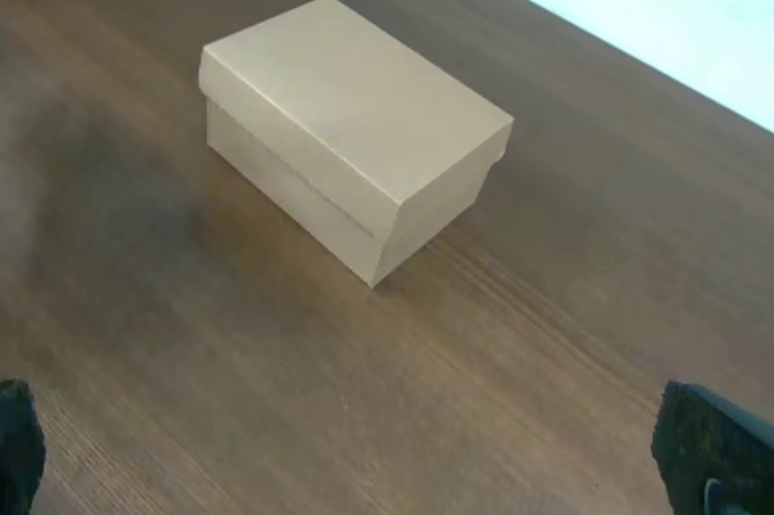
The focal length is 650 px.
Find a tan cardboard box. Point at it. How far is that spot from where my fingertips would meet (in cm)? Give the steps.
Where the fingertips would meet: at (353, 413), depth ~ 9.5 cm
Tan cardboard box: at (363, 138), depth ~ 43.9 cm
Forward = object depth - fingertip depth = 43.9 - 9.5 = 34.4 cm
Right of the fingertips ~ 0.6 cm
Down from the fingertips ~ -6.1 cm
Total distance = sqrt(forward**2 + right**2 + down**2) = sqrt(34.4**2 + 0.6**2 + (-6.1)**2) = 34.9 cm
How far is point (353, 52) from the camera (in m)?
0.50
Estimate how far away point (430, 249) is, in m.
0.52
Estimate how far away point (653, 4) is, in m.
0.72
